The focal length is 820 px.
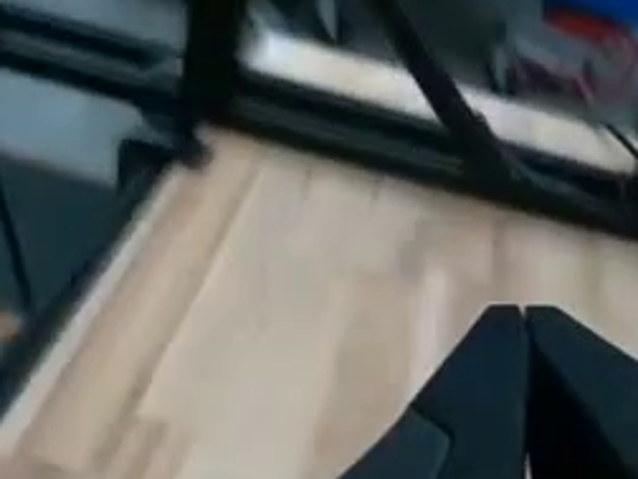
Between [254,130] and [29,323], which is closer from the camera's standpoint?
[29,323]

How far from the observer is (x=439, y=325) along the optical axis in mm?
507

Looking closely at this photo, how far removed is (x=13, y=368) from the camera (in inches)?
16.87

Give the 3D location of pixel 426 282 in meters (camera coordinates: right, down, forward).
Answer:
(0.073, 0.028, 0.539)

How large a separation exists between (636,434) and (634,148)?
2.156 ft

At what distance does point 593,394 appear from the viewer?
0.249 ft

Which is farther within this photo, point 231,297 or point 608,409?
point 231,297

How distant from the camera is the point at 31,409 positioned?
1.350 ft

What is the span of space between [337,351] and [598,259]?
23.5 cm

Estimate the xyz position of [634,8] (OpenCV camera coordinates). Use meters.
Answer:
(0.975, -0.713, 2.382)

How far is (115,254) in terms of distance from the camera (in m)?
0.507

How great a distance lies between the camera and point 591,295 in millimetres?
558

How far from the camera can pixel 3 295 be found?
1.542 m

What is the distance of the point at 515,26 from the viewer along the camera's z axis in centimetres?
254.9

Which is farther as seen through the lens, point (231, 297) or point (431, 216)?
point (431, 216)

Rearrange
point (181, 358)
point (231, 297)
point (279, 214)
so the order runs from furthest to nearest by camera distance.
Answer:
1. point (279, 214)
2. point (231, 297)
3. point (181, 358)

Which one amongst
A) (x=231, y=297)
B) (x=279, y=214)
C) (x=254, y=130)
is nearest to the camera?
(x=231, y=297)

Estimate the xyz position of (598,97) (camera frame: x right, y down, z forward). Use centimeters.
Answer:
(93.9, -47.5, 261.7)

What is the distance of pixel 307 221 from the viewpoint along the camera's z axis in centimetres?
56.6

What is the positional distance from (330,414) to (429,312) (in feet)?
0.357

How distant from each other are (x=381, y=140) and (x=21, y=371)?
31.7 cm

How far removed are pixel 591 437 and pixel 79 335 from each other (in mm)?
412

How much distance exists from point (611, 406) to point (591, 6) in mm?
2598
